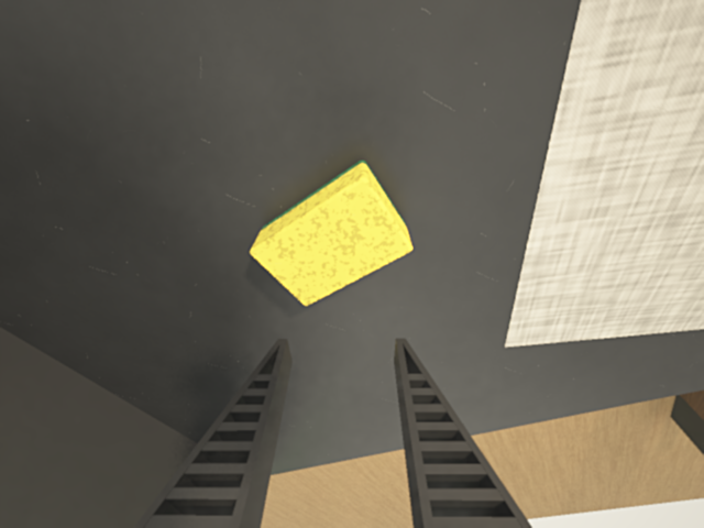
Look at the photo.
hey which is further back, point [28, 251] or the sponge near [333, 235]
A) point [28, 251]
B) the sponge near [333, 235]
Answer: A) point [28, 251]
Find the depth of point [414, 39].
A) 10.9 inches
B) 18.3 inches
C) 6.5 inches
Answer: C) 6.5 inches
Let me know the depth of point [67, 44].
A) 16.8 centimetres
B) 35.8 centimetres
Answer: A) 16.8 centimetres
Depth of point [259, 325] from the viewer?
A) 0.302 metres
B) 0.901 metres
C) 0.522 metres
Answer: A) 0.302 metres
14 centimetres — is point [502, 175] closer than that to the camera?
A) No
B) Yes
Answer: A) No
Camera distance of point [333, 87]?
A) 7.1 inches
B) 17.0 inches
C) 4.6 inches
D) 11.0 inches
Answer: A) 7.1 inches
